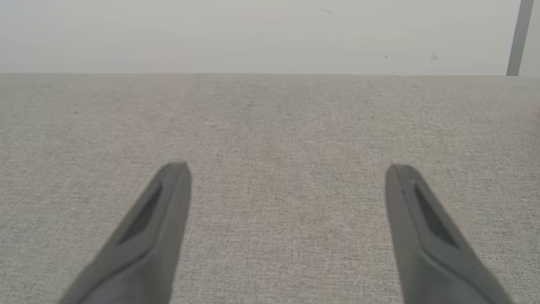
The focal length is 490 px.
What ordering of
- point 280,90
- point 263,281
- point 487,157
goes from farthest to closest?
point 280,90 → point 487,157 → point 263,281

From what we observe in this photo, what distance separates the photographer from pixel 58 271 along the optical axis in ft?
0.895

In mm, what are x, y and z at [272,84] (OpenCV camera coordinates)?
(3, -62, 453)

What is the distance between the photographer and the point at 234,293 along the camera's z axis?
0.256 metres

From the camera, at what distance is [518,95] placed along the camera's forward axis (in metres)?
0.427

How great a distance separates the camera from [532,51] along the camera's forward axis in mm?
680

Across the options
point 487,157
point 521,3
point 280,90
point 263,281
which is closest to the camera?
point 263,281

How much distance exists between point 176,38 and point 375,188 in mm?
444

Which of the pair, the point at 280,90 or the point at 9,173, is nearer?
the point at 9,173

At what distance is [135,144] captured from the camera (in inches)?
14.44

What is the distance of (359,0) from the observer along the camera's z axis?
619 mm

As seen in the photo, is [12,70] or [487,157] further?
[12,70]

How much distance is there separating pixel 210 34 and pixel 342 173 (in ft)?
1.313

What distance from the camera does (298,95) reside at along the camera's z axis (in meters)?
0.429

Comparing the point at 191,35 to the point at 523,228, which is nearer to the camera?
the point at 523,228

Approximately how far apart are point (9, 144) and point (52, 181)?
0.074m

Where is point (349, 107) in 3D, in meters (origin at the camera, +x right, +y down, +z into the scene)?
(0.066, -0.037, 0.404)

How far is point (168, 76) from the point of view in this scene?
1.580ft

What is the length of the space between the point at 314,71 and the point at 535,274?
460 millimetres

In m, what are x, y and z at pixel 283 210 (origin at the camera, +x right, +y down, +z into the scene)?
(0.008, 0.034, 0.301)

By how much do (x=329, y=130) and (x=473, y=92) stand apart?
0.154 m

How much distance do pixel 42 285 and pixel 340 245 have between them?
0.518ft

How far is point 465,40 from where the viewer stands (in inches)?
24.94
